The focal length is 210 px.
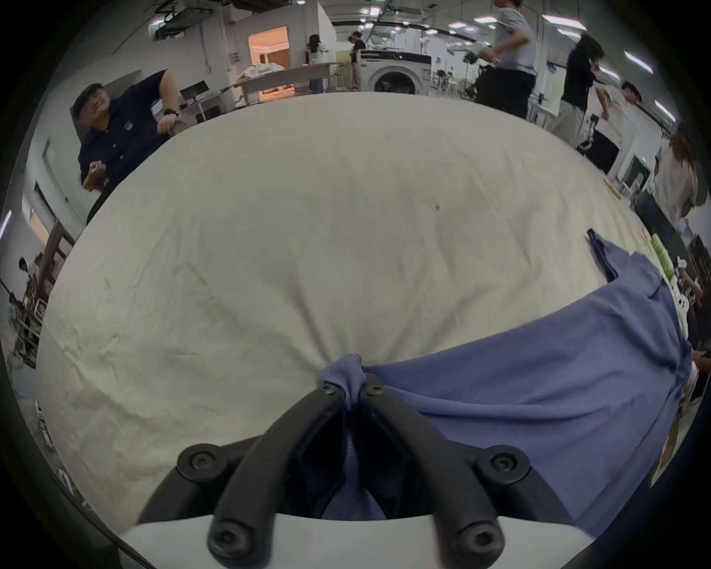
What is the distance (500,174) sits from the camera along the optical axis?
205 millimetres

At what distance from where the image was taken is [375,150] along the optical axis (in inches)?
8.60

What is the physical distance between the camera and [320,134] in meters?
0.26

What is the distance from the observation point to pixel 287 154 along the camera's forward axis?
0.22 m

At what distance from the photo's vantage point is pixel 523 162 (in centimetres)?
23.7

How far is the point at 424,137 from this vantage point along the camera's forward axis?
0.815 ft
